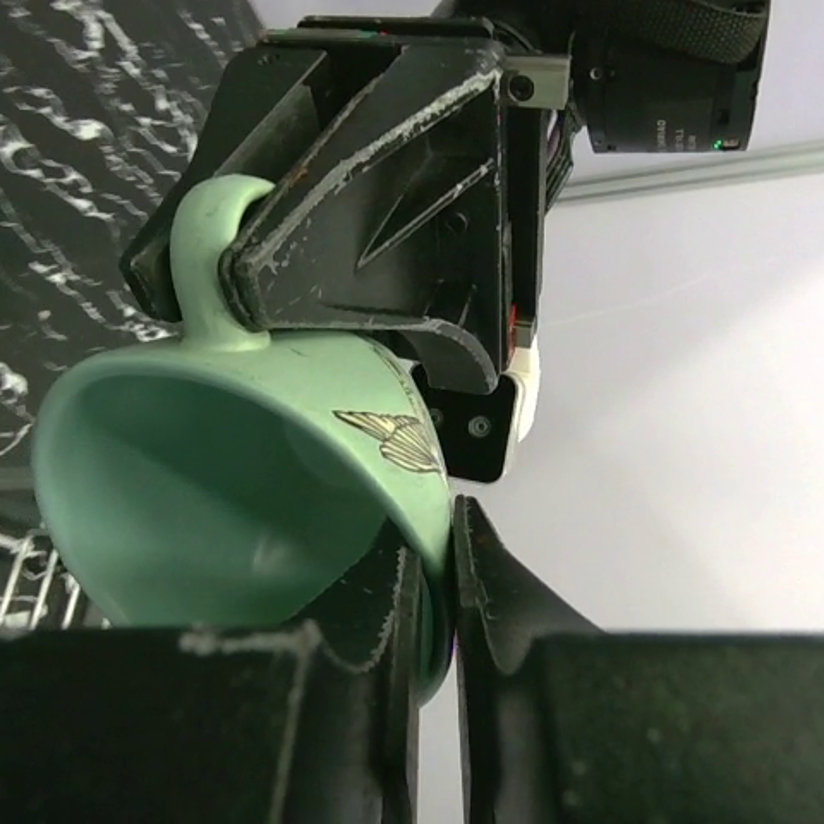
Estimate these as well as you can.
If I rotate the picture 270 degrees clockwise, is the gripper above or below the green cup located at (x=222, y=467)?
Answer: above
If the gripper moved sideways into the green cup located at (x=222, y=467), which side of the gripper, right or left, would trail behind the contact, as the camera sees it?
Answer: right
